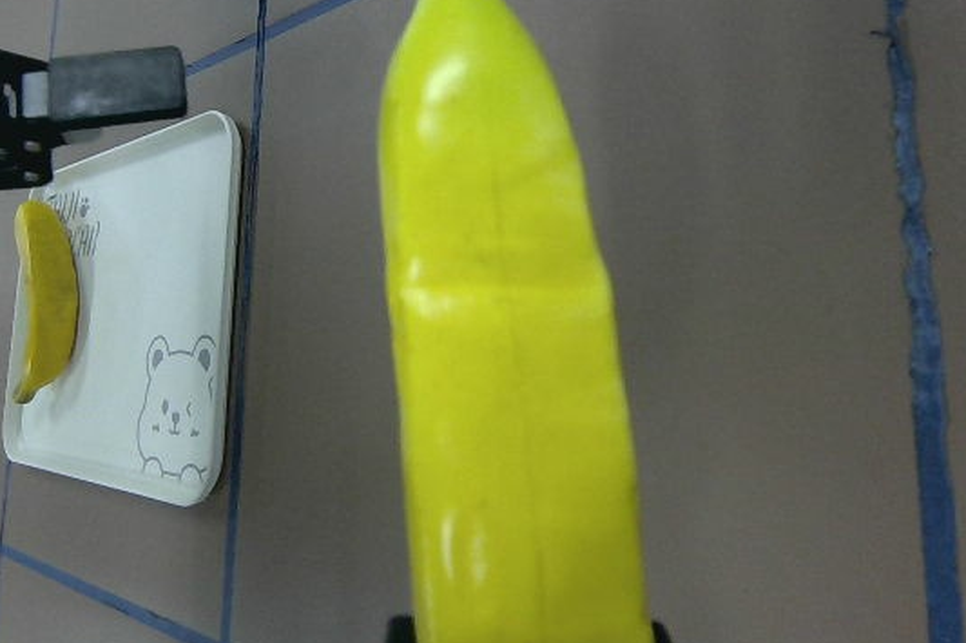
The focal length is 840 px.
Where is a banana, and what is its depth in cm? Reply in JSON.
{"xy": [517, 444], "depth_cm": 11.2}
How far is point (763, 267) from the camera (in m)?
0.307
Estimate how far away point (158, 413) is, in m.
0.603
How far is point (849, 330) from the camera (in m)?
0.283
